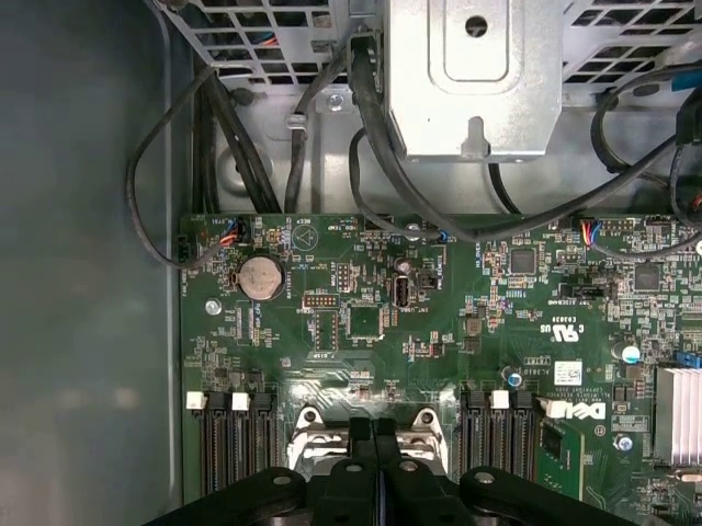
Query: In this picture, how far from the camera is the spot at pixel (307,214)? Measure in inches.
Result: 8.1
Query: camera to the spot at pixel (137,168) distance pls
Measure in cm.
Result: 17.0
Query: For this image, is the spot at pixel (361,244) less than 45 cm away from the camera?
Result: yes
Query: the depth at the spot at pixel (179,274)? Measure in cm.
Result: 20.8
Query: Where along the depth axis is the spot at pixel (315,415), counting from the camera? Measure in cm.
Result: 20.7
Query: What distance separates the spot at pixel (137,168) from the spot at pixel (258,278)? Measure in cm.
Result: 6.8
